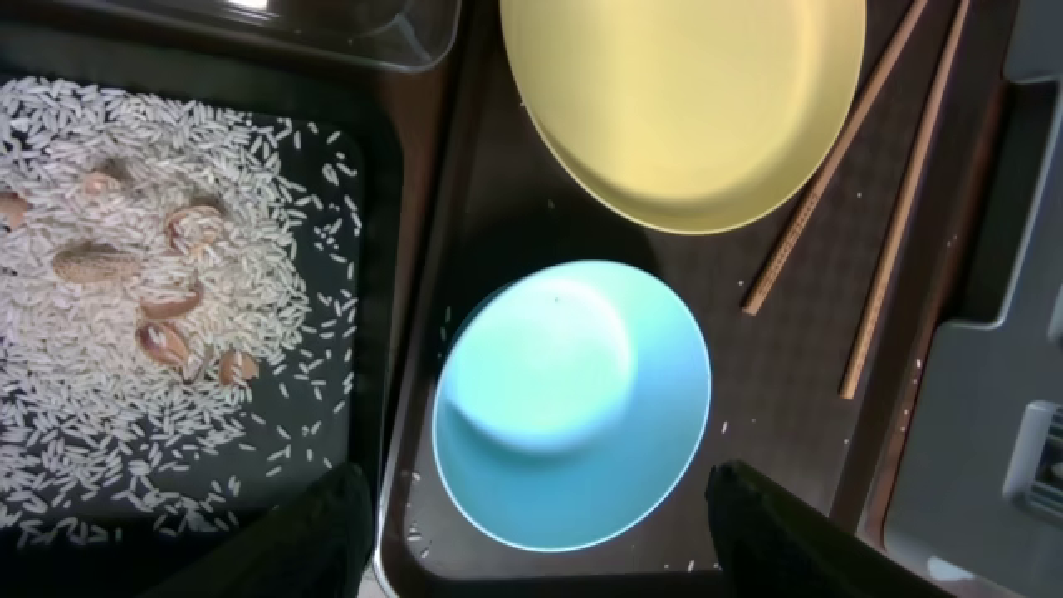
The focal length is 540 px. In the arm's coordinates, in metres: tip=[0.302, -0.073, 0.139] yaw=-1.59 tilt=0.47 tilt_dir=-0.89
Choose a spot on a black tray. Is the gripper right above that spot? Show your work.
Black tray: pixel (112, 570)
Where the gripper would land: (408, 327)
Error right in the picture ≈ -0.112 m
Error up in the picture ≈ -0.085 m
Picture right, in the arm's axes = (cos(yaw), sin(yaw)) = (cos(-1.59), sin(-1.59)) = (-0.019, -1.000)
Picture up, in the arm's axes = (-sin(yaw), cos(yaw)) = (1.000, -0.019)
Move = error right · picture right + error up · picture up = -0.112 · (-0.019, -1.000) + (-0.085) · (1.000, -0.019) = (-0.083, 0.114) m
Target = tip + move = (0.302, -0.073) + (-0.083, 0.114) = (0.219, 0.041) m
Length of the move = √((-0.083)² + 0.114²) = 0.141 m
Lined up (within 0.02 m)? 0.141 ≥ 0.02, so no
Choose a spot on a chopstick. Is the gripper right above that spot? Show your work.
Chopstick: pixel (899, 42)
Where the gripper would land: (408, 327)
Error right in the picture ≈ 0.262 m
Error up in the picture ≈ 0.143 m
Picture right, in the arm's axes = (cos(yaw), sin(yaw)) = (cos(-1.59), sin(-1.59)) = (-0.019, -1.000)
Picture up, in the arm's axes = (-sin(yaw), cos(yaw)) = (1.000, -0.019)
Move = error right · picture right + error up · picture up = 0.262 · (-0.019, -1.000) + 0.143 · (1.000, -0.019) = (0.138, -0.265) m
Target = tip + move = (0.302, -0.073) + (0.138, -0.265) = (0.440, -0.338) m
Length of the move = √(0.138² + (-0.265)²) = 0.299 m
Lined up (within 0.02 m)? 0.299 ≥ 0.02, so no
